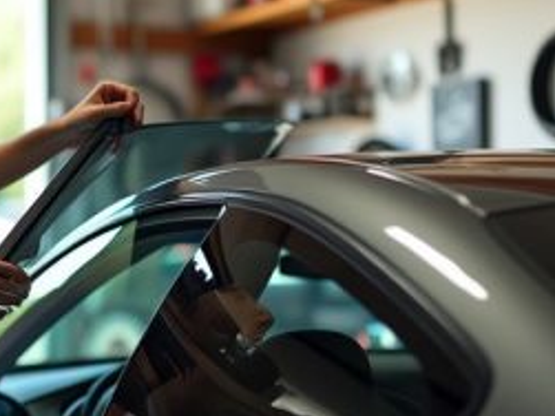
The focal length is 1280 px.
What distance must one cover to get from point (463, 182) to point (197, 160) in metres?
3.86

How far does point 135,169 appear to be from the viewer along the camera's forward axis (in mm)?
3039

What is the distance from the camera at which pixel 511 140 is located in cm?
545

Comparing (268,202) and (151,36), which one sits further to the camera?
(151,36)

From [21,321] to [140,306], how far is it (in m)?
5.03

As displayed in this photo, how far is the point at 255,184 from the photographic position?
55.8 inches

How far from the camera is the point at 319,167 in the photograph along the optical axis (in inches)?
53.8

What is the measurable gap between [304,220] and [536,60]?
4037mm

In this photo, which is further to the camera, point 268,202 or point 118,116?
point 118,116

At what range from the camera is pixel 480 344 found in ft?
3.48

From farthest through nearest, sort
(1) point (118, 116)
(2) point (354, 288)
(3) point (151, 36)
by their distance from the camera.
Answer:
(3) point (151, 36), (1) point (118, 116), (2) point (354, 288)

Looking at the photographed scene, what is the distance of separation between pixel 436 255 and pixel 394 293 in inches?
2.0

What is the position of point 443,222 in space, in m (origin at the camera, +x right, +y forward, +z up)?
(0.15, 1.17, -0.01)

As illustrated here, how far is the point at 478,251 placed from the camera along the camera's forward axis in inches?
44.0

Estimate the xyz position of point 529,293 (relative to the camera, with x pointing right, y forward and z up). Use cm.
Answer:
(20, 106, -7)

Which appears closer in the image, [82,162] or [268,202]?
[268,202]

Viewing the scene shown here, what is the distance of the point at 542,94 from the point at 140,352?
393 cm

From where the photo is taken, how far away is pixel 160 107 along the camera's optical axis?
6888 millimetres

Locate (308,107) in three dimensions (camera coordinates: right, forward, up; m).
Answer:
(0.14, 6.37, 0.49)

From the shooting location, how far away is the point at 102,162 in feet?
6.66

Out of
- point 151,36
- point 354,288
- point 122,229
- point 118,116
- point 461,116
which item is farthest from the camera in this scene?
point 151,36

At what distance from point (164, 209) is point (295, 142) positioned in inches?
212

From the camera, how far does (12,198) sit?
15.6m
